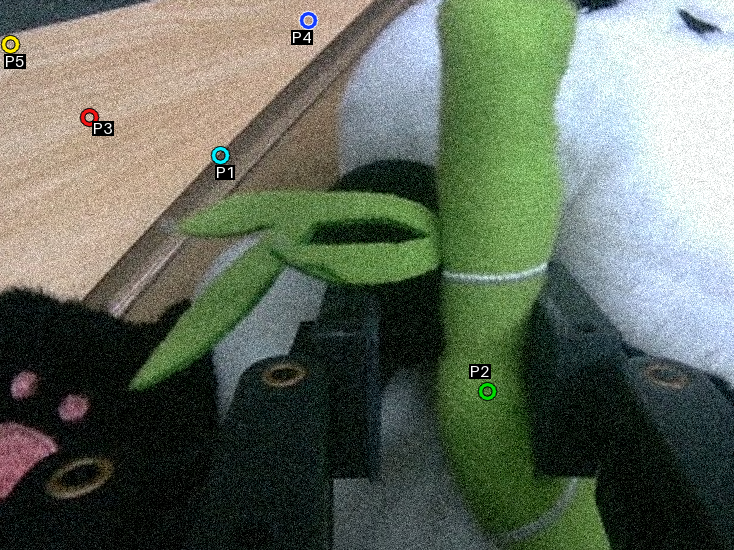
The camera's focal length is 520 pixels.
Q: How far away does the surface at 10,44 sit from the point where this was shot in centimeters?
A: 32.1
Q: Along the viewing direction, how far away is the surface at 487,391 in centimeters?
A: 8.1
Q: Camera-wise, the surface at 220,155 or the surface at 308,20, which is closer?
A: surface at 220,155
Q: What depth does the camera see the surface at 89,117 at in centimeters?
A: 30.1
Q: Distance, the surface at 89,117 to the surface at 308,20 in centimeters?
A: 15.3
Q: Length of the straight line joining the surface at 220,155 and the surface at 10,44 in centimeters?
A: 15.3
